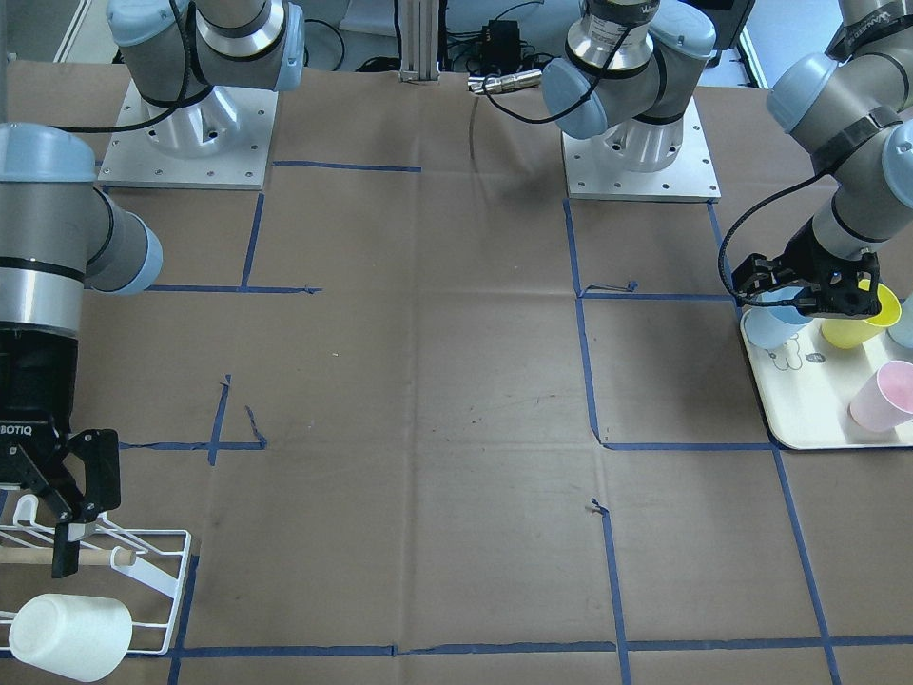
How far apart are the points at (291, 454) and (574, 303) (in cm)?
45.3
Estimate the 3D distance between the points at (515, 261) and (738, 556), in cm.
50.3
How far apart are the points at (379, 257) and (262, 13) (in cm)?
35.3
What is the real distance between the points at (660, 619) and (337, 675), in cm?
36.9
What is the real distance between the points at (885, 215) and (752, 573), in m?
0.431
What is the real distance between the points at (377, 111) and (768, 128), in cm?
69.6
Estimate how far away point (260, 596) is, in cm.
75.7
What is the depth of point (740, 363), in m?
0.939
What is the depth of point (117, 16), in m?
0.889
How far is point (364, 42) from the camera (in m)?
2.292
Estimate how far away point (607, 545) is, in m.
0.803
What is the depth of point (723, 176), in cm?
112.2
